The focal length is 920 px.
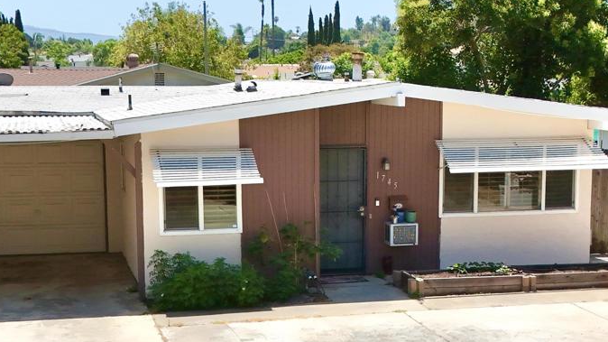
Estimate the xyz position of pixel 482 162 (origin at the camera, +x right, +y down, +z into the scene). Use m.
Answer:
(2.62, -0.12, 13.49)

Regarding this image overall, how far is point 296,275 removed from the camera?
40.7ft

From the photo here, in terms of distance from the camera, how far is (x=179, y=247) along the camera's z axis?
12371 millimetres

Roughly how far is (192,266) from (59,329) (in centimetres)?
190

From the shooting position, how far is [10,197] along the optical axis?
1558 centimetres

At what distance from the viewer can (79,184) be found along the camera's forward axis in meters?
15.8

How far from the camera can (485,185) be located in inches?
550

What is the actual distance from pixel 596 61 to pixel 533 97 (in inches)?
108

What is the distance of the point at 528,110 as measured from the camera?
13562 millimetres

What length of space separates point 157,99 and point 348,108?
186 inches

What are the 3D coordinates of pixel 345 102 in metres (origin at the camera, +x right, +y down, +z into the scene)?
(0.57, -0.93, 12.49)

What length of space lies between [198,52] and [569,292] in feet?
140

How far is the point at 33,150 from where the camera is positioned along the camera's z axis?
1563cm

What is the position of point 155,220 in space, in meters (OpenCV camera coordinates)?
(-1.97, 0.66, 12.24)

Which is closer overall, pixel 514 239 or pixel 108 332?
pixel 108 332

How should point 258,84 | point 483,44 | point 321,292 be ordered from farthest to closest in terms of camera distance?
point 483,44, point 258,84, point 321,292

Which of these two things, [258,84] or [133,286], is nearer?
[133,286]

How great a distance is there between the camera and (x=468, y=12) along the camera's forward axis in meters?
34.7

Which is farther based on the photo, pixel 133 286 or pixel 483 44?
pixel 483 44

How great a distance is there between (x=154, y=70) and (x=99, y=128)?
20.4 metres

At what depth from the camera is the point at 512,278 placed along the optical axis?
12.9 meters

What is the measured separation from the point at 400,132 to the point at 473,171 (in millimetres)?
1211

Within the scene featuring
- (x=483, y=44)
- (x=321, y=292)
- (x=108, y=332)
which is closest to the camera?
(x=108, y=332)
